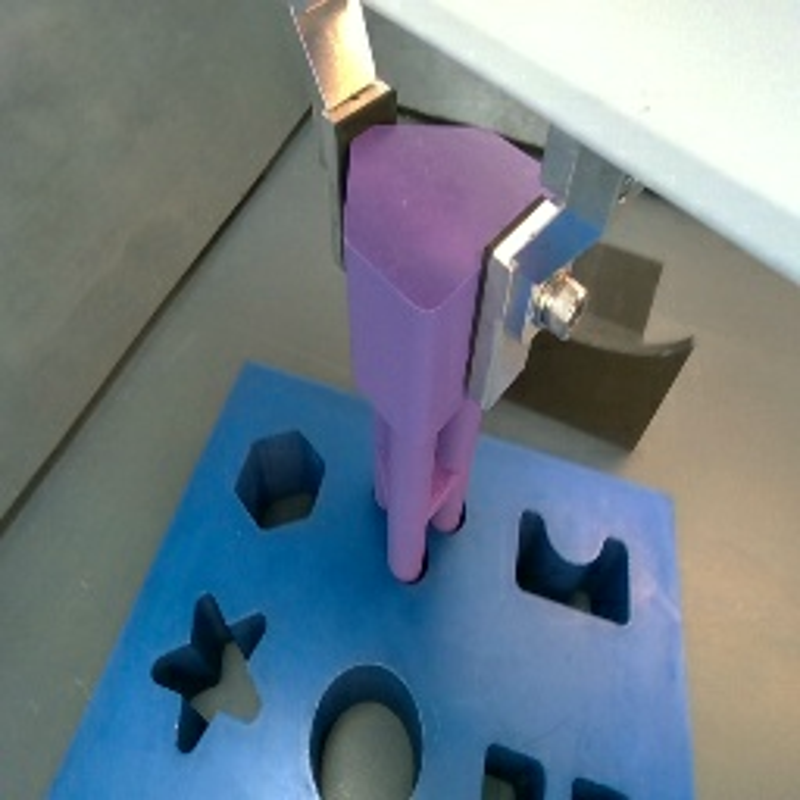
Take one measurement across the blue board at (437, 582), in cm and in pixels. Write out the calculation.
Physical size ~ 23.1 cm
Endpoints: (148, 582), (676, 582)
Apparent size = 676 - 148 = 528 px
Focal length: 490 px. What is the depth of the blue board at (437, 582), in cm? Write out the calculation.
Depth = focal length * physical size / apparent size = 490 * 23.1 / 528 = 21.4 cm
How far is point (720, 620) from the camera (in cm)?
25.8
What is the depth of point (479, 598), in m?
0.210
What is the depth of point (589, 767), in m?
0.181
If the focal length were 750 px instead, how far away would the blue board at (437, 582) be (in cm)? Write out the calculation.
Depth = focal length * physical size / apparent size = 750 * 23.1 / 528 = 32.8 cm
